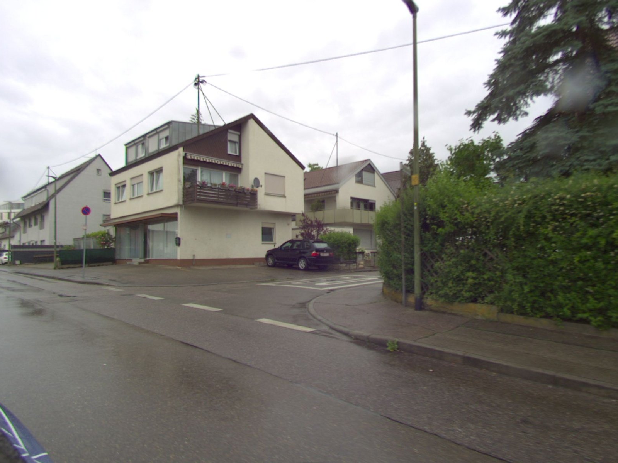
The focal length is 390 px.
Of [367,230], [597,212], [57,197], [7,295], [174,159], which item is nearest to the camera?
[597,212]

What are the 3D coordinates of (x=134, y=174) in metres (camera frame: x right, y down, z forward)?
(-11.75, -3.73, 26.18)

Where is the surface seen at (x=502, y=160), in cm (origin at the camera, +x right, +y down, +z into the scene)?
(457, -164, 905)

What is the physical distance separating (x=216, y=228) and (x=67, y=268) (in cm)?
1154

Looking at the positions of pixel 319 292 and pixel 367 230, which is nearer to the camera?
pixel 319 292

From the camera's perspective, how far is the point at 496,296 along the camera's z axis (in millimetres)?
6637

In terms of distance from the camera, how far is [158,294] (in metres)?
12.4

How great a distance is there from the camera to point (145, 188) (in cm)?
2494

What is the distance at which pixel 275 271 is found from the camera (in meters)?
22.1

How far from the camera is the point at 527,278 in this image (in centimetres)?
623

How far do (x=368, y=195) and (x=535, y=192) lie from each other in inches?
1167

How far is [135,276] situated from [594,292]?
18481 mm

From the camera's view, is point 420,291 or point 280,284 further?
point 280,284

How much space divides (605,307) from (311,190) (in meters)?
30.3

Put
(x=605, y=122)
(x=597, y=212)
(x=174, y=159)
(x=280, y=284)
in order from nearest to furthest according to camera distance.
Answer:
(x=597, y=212), (x=605, y=122), (x=280, y=284), (x=174, y=159)

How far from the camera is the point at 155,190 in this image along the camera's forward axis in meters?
24.1

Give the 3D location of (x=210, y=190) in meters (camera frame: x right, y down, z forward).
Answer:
(-5.52, -2.22, 21.61)

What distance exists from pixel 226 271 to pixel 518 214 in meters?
17.3

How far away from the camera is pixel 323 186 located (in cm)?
3458

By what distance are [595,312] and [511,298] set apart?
44.5 inches

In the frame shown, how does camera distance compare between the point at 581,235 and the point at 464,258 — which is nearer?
the point at 581,235

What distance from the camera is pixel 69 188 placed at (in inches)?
1729

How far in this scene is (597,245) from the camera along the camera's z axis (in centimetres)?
549
